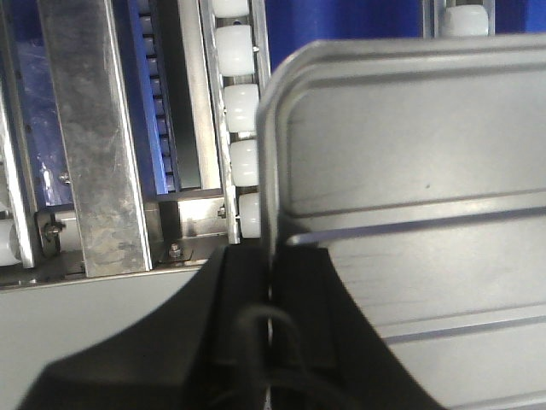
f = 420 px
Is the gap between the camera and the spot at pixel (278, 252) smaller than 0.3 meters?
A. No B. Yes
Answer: B
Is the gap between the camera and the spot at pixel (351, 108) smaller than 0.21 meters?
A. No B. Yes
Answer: B
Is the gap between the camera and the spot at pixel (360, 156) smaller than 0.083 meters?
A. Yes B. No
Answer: B
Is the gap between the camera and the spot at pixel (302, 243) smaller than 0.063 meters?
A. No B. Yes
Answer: A
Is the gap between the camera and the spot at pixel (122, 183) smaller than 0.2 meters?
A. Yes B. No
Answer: B
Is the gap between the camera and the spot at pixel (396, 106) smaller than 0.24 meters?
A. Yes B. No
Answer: A
